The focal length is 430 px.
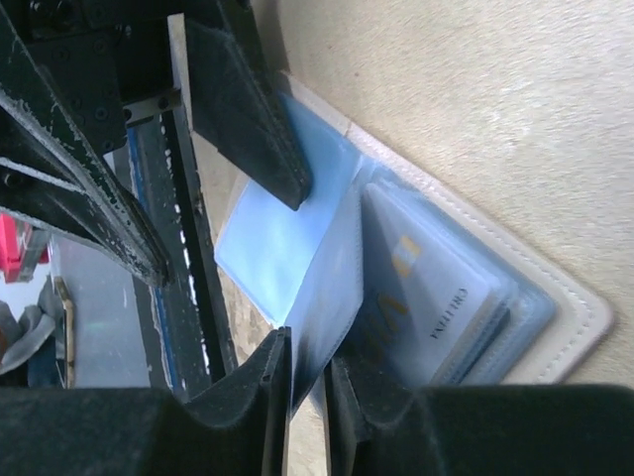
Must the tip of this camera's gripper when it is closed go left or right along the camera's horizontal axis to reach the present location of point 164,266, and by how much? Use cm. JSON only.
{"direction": "left", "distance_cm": 4.4}

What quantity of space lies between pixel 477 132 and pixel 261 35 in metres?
0.125

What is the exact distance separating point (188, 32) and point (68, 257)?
52.2 cm

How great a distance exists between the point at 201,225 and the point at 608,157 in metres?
0.225

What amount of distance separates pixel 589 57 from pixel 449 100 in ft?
0.124

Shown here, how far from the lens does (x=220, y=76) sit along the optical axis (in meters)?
0.173

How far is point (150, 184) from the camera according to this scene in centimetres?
32.8

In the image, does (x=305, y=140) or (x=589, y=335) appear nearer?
(x=589, y=335)

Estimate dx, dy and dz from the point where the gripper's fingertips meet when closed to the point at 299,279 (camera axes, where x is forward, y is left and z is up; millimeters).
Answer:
(33, 3, 20)

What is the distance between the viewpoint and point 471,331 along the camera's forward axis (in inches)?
4.36

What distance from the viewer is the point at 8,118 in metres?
0.142

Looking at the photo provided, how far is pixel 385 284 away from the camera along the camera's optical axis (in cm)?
13.3

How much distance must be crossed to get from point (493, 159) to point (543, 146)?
13 millimetres

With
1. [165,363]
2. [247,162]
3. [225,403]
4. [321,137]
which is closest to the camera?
[225,403]

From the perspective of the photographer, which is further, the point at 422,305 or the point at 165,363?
the point at 165,363

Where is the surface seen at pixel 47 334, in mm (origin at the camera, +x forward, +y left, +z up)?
(1011, 648, -232)

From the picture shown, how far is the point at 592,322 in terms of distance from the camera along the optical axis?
0.104 meters

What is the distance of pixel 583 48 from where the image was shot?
0.332 ft

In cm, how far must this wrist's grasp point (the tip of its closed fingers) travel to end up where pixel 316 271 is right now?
2.9

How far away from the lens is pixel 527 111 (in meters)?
0.112

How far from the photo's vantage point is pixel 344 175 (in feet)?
0.509

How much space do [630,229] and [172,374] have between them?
0.984 feet

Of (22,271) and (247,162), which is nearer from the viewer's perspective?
(247,162)

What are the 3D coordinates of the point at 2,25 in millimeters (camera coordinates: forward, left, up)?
(115, 86, 58)

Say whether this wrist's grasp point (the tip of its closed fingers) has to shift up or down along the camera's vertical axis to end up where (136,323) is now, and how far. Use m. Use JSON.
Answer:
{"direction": "down", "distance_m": 0.037}

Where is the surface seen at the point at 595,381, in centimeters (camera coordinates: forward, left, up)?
(10.4, -6.8, -3.5)

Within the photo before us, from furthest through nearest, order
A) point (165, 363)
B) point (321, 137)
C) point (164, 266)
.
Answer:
1. point (165, 363)
2. point (321, 137)
3. point (164, 266)
